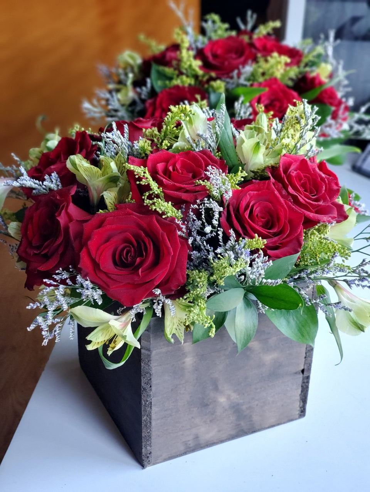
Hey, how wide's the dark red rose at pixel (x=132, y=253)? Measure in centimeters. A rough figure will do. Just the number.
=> 8
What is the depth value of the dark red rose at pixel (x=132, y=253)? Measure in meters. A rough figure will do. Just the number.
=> 0.53
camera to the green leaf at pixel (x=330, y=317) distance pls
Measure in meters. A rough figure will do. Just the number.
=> 0.60
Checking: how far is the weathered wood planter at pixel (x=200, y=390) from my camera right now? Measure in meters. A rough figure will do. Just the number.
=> 0.62
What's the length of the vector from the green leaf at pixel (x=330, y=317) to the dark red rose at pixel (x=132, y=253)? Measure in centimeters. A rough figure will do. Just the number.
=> 18
